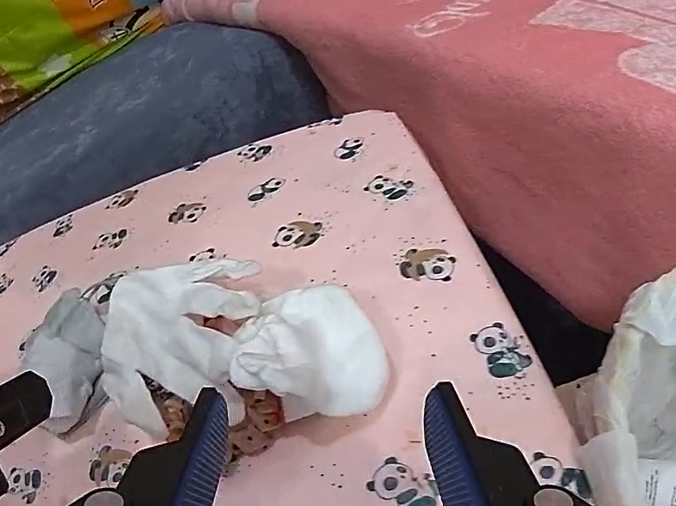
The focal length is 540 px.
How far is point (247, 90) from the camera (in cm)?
72.8
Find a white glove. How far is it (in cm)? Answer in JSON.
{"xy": [151, 338], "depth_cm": 28.2}
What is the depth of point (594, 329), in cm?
47.3
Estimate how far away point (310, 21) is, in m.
0.627
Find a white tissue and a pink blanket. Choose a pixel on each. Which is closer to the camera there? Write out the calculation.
White tissue: at (314, 350), depth ≈ 25.3 cm
Pink blanket: at (624, 94), depth ≈ 33.0 cm
Compare the depths: 25.3 < 33.0
Closer: white tissue
